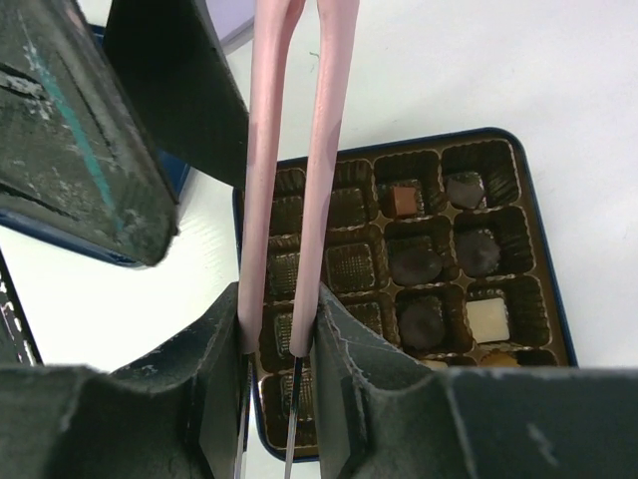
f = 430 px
Prompt: Horizontal alignment with the chocolate seen at [478, 249] requires moving which way, left or right?
Response: Right

Prompt: Does the TCP fall short of the chocolate seen at [478, 249] after 18cm along its heading?
Response: No

